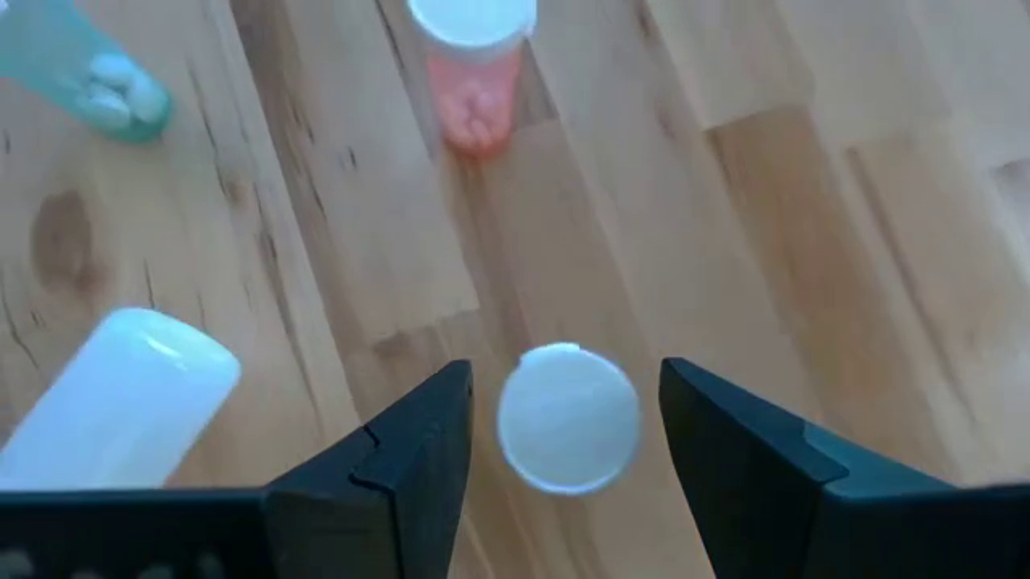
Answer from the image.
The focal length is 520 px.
the white-capped bottle at (x=567, y=414) how wide
=> My estimate is 1.0 in.
Could you work out the distance between the teal bottle at (x=73, y=65) and the orange bottle at (x=472, y=65)?
=> Best guess: 4.0 in.
how far away is the orange bottle at (x=472, y=65) from the camera in this shot
=> Looks like 4.4 in.
Out of the teal bottle at (x=73, y=65) and the white-capped bottle at (x=567, y=414), which is closer in?
=> Going with the white-capped bottle.
